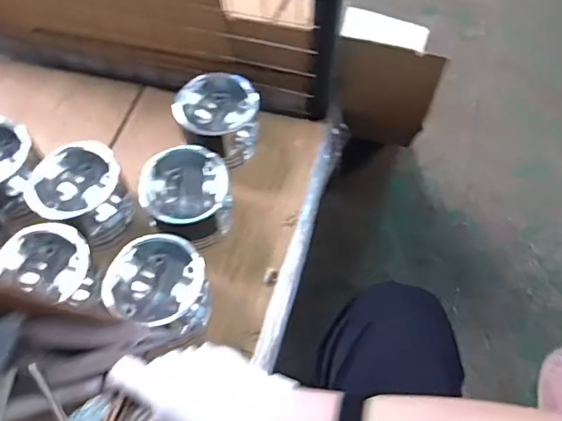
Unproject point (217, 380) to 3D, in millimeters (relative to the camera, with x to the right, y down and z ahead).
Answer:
(-50, 133, 396)

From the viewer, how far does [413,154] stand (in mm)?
1101

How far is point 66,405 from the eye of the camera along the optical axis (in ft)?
1.509

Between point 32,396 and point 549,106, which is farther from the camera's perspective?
point 549,106

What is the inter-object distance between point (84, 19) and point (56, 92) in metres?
0.133

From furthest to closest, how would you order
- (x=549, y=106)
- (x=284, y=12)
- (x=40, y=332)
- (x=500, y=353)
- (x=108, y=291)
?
(x=549, y=106) > (x=500, y=353) > (x=284, y=12) > (x=108, y=291) > (x=40, y=332)

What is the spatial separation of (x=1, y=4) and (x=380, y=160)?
75.4 cm

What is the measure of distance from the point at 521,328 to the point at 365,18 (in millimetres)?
856

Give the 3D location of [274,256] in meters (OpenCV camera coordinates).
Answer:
(-0.010, 0.064, 0.694)

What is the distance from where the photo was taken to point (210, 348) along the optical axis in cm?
42.1

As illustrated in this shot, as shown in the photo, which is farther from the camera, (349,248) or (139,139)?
(349,248)

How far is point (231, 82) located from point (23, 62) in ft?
1.551

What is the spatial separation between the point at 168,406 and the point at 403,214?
78.0cm

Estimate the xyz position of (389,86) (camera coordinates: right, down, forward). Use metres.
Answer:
(0.170, -0.194, 0.788)

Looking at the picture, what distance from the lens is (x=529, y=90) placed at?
3.746ft

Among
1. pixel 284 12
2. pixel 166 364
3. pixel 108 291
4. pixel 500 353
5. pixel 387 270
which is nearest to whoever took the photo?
pixel 166 364

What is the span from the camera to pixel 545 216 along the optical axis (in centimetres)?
105.8

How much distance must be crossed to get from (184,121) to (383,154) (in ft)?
1.740

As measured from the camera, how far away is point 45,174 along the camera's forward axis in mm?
667

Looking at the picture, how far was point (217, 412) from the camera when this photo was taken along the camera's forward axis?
373 millimetres

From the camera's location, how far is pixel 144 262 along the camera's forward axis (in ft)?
2.019

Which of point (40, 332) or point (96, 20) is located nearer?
point (40, 332)

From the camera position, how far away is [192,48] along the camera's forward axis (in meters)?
0.798
